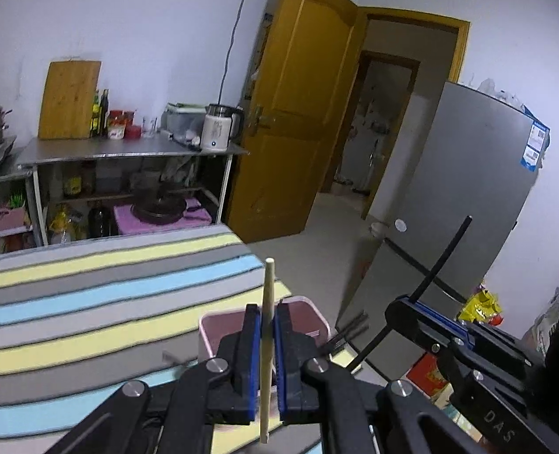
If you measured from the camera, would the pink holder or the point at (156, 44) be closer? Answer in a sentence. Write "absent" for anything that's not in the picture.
That would be the pink holder.
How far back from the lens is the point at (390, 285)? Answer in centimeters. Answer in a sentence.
It's 116.4 centimetres away.
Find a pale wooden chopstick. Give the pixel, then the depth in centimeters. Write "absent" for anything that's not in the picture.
(268, 318), 11.1 centimetres
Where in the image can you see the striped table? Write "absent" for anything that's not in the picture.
(49, 313)
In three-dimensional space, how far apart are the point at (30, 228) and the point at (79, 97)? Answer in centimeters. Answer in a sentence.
It comes to 70.0 centimetres.
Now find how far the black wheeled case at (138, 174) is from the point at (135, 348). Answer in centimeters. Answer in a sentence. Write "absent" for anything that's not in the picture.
absent
